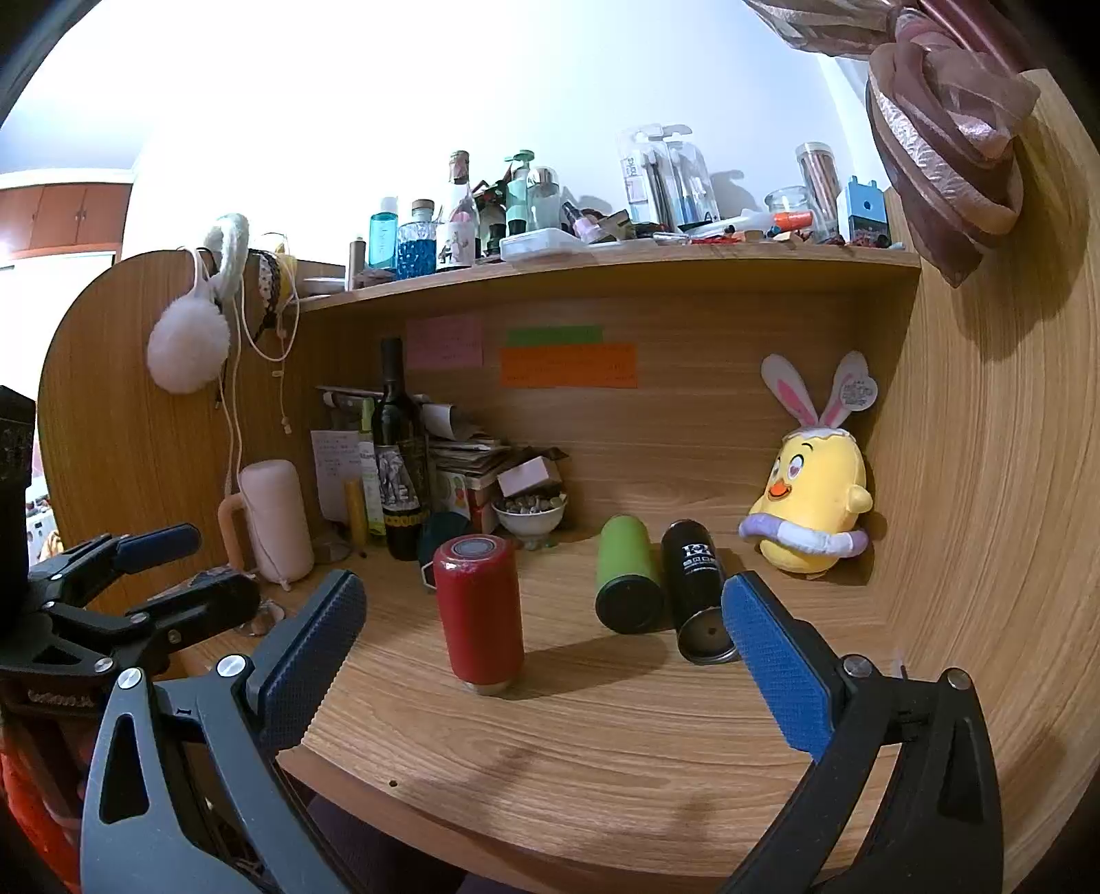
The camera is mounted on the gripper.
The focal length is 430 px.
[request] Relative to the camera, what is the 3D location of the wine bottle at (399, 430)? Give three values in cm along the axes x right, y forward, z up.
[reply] [-18.1, 51.9, 3.3]
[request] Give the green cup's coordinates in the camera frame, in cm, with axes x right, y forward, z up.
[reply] [7.9, 37.2, -11.8]
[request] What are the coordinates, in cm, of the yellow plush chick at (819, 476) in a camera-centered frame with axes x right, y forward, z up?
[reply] [30.7, 39.8, -2.2]
